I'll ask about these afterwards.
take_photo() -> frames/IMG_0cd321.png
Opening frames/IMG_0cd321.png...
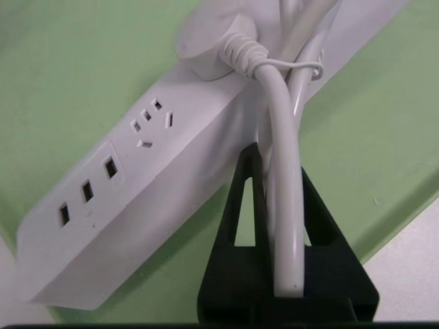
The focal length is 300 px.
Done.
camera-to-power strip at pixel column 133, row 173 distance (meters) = 0.15
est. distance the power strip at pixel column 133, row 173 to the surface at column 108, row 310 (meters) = 0.07
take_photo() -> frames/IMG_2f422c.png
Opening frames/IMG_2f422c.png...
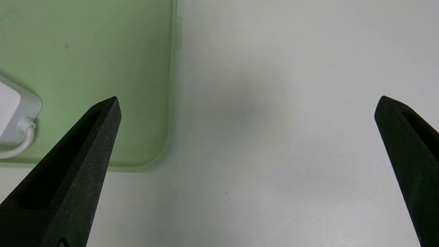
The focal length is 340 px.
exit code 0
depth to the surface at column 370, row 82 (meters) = 0.29
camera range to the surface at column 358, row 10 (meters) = 0.29
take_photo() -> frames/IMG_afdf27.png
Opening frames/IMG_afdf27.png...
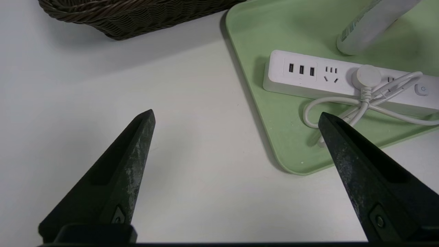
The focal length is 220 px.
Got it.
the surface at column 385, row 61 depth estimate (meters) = 0.33
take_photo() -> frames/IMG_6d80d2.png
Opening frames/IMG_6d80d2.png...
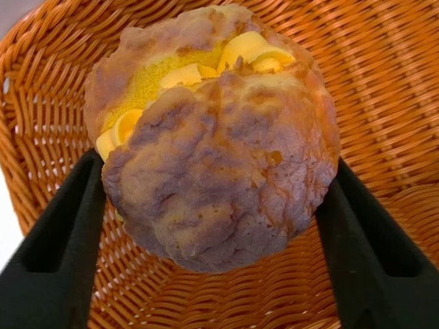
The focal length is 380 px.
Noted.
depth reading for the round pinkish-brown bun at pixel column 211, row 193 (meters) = 0.09
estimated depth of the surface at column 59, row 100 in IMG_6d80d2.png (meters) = 0.23
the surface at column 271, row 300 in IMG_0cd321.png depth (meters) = 0.08
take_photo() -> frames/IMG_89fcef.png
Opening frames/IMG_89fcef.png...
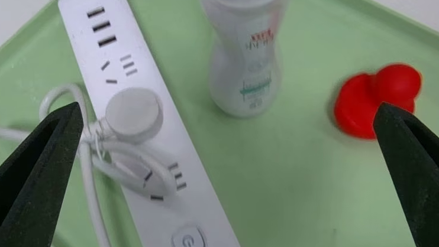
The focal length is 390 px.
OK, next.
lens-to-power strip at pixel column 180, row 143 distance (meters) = 0.22
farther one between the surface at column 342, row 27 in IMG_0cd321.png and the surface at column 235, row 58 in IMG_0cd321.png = surface at column 342, row 27 in IMG_0cd321.png
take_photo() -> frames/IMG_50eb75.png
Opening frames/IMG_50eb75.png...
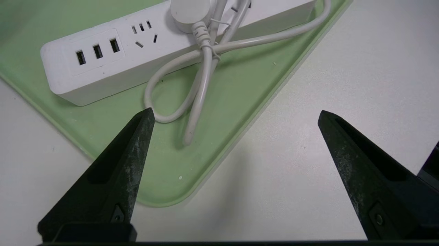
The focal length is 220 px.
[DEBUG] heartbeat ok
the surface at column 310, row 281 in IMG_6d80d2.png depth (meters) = 0.19
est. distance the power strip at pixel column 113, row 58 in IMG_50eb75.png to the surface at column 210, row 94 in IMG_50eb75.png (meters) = 0.08
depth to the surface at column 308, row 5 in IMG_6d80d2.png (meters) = 0.23
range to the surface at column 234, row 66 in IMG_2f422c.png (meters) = 0.30
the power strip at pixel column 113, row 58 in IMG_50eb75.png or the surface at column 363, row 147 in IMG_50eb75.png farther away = power strip at pixel column 113, row 58 in IMG_50eb75.png
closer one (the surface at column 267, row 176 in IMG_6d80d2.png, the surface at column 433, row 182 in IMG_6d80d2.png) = surface at column 267, row 176 in IMG_6d80d2.png
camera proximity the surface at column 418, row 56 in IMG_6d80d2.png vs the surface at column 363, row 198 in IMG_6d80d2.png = surface at column 363, row 198 in IMG_6d80d2.png
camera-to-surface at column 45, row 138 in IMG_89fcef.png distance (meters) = 0.10
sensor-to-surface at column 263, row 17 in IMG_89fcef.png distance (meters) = 0.17
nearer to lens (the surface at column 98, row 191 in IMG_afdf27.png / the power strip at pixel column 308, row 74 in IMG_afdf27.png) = surface at column 98, row 191 in IMG_afdf27.png
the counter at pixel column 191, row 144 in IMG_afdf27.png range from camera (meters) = 0.30
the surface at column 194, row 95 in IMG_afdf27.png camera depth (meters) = 0.31
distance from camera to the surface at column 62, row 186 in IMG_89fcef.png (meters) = 0.10
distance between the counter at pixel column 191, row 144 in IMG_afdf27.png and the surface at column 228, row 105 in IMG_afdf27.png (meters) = 0.07
